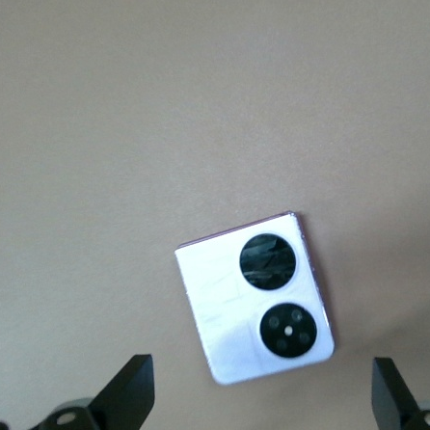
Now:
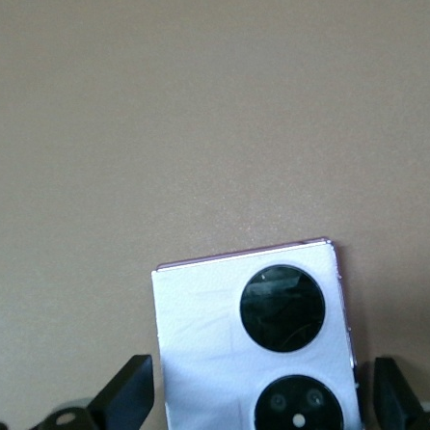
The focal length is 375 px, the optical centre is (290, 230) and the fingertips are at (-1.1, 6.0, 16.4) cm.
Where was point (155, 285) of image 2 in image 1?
[179, 259]
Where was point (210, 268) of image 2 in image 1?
[215, 242]
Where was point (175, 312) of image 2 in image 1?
[197, 275]
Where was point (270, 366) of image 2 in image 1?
[265, 300]
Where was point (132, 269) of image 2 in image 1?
[158, 250]
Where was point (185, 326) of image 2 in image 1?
[205, 283]
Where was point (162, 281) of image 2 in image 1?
[183, 255]
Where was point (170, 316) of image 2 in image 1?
[193, 278]
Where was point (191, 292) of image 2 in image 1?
[205, 260]
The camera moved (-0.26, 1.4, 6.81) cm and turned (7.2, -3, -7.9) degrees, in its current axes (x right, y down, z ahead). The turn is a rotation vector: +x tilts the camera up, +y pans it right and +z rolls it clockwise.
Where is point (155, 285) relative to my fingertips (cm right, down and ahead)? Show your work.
Same point in image 1: (179, 259)
Lens distortion: small
With the camera's turn undone = (179, 259) rotated by (-7.2, 3, 7.9) degrees = (192, 292)
Disparity in x = 192 − 155 = 37 px
Pixels from centre = 192 − 290 = -98 px
Depth = (focal length × move right − pixels from centre × move ahead) / disparity = (375 × (-0.26) − (-98) × 6.81) / 37 = (-97.5 − (-667.38)) / 37 = 569.88 / 37 = 15.4 cm
Right of the camera = (x − centre x) × depth / focal length = (155 − 290) × 15.4 / 375 = -5.5 cm
Down from the camera = (y − centre y) × depth / focal length = (285 − 230) × 15.4 / 375 = 2.3 cm
From the fingertips = (right, down, depth) − fingertips = (-5.5, 2.3, 15.4) − (-1.1, 6.0, 16.4) = (-4.4, -3.7, -1.0) cm
If I closed now, would that point be between the fingertips? no
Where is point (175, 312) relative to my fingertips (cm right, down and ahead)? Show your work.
Same point in image 1: (197, 275)
Lens distortion: small
With the camera's turn undone = (197, 275) rotated by (-7.2, 3, 7.9) degrees = (207, 311)
Disparity in x = 207 − 175 = 32 px
Pixels from centre = 207 − 290 = -83 px
Depth = (focal length × move right − pixels from centre × move ahead) / disparity = (375 × (-0.26) − (-83) × 6.81) / 32 = (-97.5 − (-565.23)) / 32 = 467.73 / 32 = 14.6 cm
Right of the camera = (x − centre x) × depth / focal length = (175 − 290) × 14.6 / 375 = -4.5 cm
Down from the camera = (y − centre y) × depth / focal length = (312 − 230) × 14.6 / 375 = 3.2 cm
From the fingertips = (right, down, depth) − fingertips = (-4.5, 3.2, 14.6) − (-1.1, 6.0, 16.4) = (-3.4, -2.8, -1.8) cm
If I closed now, would that point be between the fingertips? no
